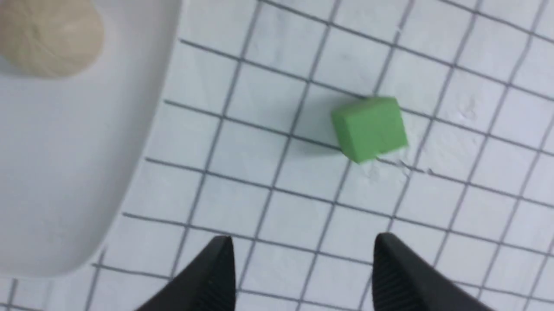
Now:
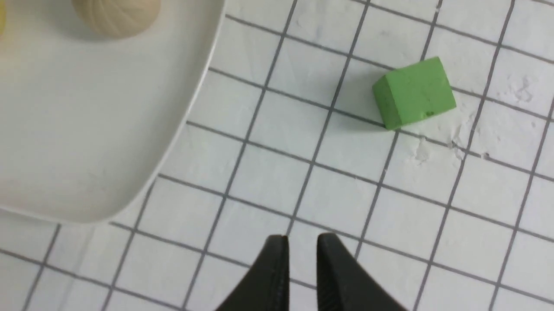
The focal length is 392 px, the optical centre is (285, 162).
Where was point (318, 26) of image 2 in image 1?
[278, 49]
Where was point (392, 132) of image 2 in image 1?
[347, 157]
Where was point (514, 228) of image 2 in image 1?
[447, 230]
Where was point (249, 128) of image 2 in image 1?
[208, 159]
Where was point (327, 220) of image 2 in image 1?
[286, 239]
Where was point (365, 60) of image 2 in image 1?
[324, 85]
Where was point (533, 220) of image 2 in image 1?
[463, 223]
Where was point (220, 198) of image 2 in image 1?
[182, 228]
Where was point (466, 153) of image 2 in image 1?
[412, 170]
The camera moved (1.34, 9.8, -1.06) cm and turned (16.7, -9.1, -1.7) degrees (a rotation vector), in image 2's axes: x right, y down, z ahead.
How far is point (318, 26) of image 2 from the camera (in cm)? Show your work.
Match in image 1: (278, 49)
Lens distortion: small
Without the rotation = (278, 49) rotated by (-16.7, 9.1, 1.7) degrees = (342, 167)
Parallax in y = 167 - 26 = 141 px
Pixels from centre = 167 - 162 = 5 px
Depth = (focal length * move down - pixels from centre * move ahead) / parallax = (392 * 9.8 - 5 * (-1.06)) / 141 = (3841.6 - (-5.3)) / 141 = 3846.9 / 141 = 27.3 cm
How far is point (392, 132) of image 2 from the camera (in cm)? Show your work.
Match in image 1: (347, 157)
Lens distortion: small
Without the rotation = (347, 157) rotated by (-16.7, 9.1, 1.7) degrees = (416, 280)
Parallax in y = 280 - 132 = 148 px
Pixels from centre = 280 - 162 = 118 px
Depth = (focal length * move down - pixels from centre * move ahead) / parallax = (392 * 9.8 - 118 * (-1.06)) / 148 = (3841.6 - (-125.08)) / 148 = 3966.68 / 148 = 26.8 cm
